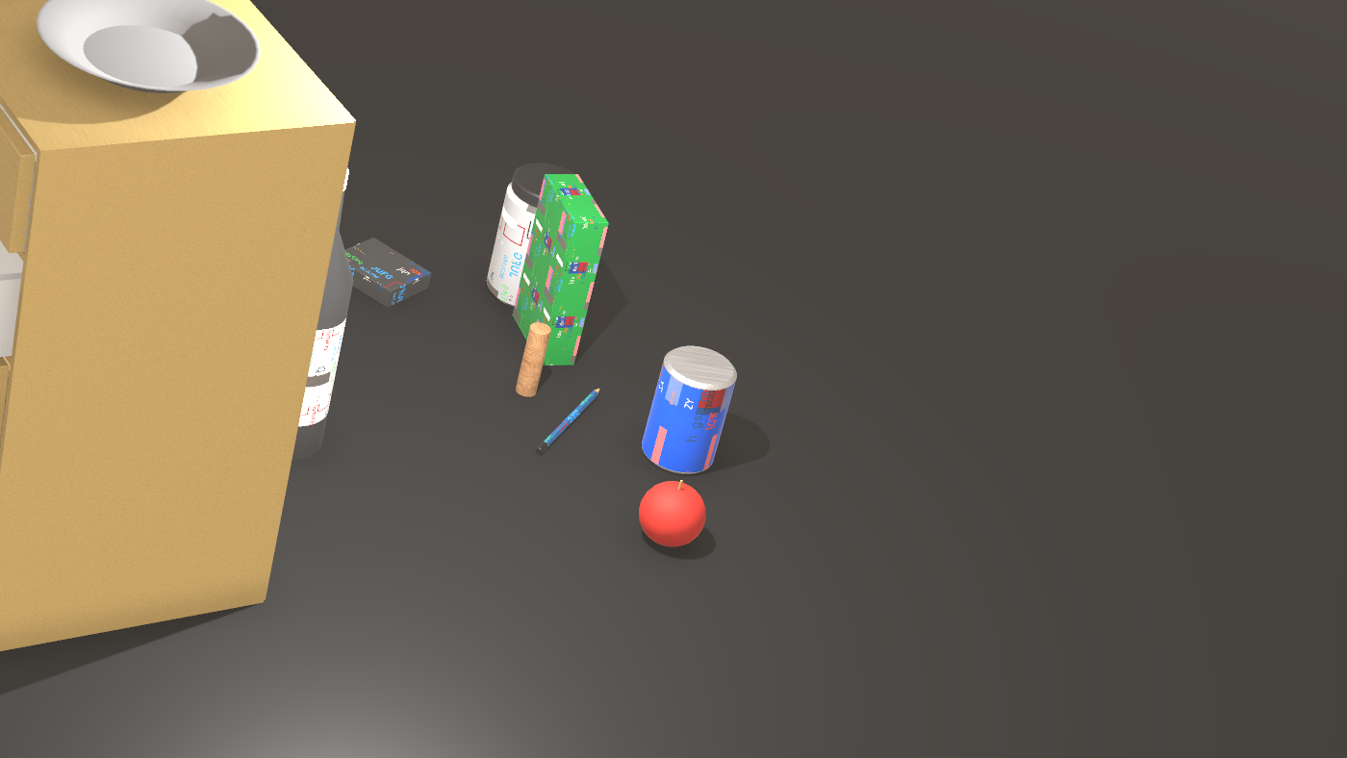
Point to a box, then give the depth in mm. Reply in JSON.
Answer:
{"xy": [385, 272], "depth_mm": 3128}

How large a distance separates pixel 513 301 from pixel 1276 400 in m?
0.879

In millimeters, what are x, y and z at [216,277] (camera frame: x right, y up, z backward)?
(-369, 82, -2417)

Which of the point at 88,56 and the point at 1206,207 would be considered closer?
the point at 88,56

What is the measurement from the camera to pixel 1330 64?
13.736 ft

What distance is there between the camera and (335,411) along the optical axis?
115.51 inches

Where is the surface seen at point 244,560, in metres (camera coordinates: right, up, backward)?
(-0.375, -0.159, -2.618)

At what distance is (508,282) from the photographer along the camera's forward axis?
10.332 feet

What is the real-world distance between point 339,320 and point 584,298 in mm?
350

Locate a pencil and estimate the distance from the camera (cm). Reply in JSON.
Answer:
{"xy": [567, 421], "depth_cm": 299.6}

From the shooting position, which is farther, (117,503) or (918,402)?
(918,402)

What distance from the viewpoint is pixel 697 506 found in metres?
2.845

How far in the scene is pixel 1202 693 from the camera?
2.865 metres

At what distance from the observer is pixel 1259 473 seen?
10.585 ft

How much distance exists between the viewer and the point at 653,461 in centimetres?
297.5

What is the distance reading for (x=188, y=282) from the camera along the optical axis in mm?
2404

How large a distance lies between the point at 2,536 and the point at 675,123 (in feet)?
4.411

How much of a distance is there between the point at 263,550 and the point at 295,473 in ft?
0.717

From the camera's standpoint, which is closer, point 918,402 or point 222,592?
point 222,592
